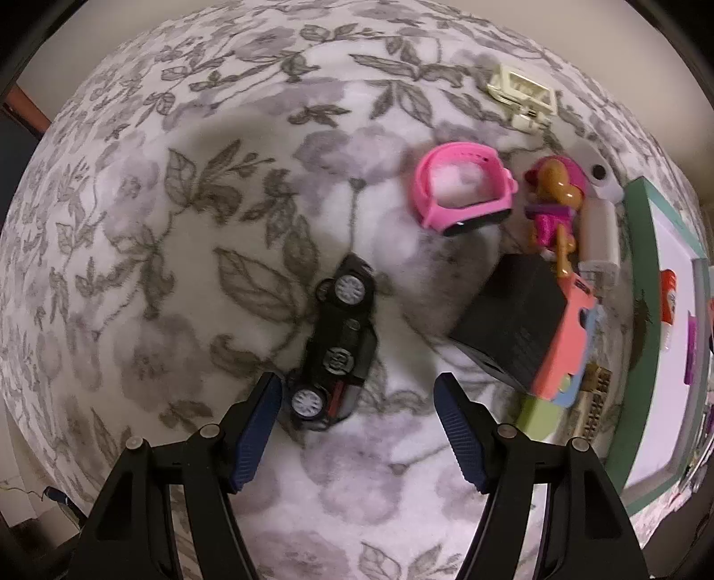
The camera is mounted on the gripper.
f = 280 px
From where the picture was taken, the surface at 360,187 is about 0.136 m away.
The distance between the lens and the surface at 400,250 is 0.132 m.
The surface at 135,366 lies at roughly 0.122 m from the camera.
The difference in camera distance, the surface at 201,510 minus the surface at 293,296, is -0.086 m.
